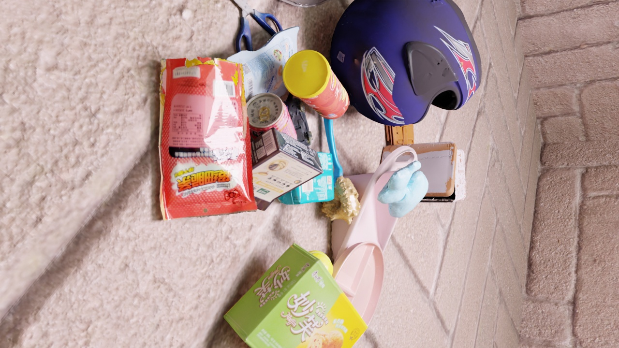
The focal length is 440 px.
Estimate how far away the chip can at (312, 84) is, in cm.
74.8
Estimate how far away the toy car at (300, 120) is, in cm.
77.5
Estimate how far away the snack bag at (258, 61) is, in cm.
70.6
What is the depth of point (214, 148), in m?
0.547
